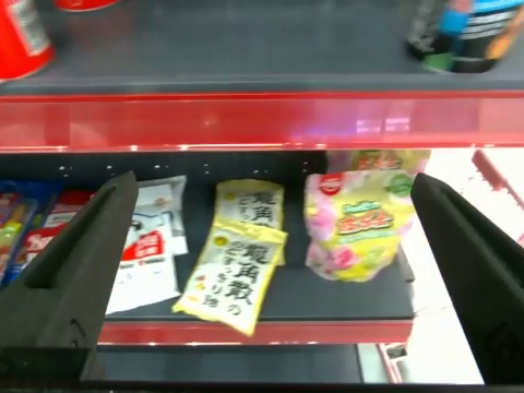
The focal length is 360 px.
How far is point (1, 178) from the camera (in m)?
0.730
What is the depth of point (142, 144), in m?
0.260
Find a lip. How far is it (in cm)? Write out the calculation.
Position in the image: (247, 120)
Edges: (246, 94), (247, 148)
Size in the image = √((247 - 246)² + (148 - 94)²) = 54 px
Physical size ≈ 3.8 cm
Depth = focal length · physical size / size in the image = 360 · 3.8 / 54 = 25.3 cm
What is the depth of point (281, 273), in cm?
61.4
